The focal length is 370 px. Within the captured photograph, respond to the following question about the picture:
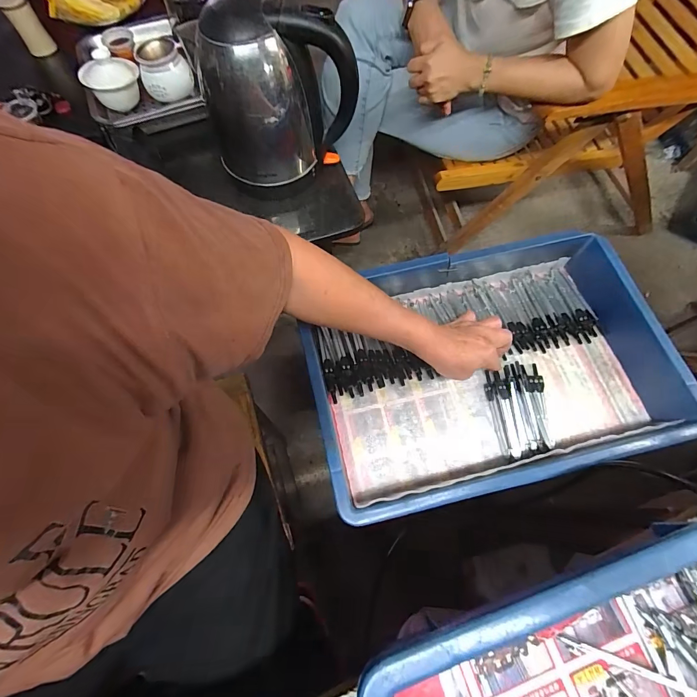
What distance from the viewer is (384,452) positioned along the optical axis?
0.458 metres

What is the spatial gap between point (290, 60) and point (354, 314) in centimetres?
31.5

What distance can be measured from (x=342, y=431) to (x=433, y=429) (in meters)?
0.116

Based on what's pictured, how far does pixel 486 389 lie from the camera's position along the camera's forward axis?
48.6 cm

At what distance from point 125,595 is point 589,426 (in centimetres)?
52.3

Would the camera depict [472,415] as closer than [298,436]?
Yes

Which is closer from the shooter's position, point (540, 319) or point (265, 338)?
point (265, 338)

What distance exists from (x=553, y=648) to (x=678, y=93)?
3.028 feet

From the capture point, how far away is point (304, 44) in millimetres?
413

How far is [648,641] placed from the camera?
0.248m

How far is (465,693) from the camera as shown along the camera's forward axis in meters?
0.240

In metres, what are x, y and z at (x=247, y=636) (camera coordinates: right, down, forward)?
(-0.093, 0.263, 0.336)

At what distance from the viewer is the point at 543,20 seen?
56.1cm

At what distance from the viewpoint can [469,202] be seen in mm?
1200

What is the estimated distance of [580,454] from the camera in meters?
0.399

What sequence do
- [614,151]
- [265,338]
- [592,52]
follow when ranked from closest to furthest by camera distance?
1. [265,338]
2. [592,52]
3. [614,151]

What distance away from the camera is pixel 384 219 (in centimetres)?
124.6

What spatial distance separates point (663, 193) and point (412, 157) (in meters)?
0.876

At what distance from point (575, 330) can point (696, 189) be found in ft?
3.524

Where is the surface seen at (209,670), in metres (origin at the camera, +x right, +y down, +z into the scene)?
(-0.121, 0.282, 0.322)

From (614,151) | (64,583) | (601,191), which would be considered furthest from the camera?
(601,191)

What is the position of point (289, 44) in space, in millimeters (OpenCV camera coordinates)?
(-66, -339, 411)

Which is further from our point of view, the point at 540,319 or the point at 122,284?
the point at 540,319
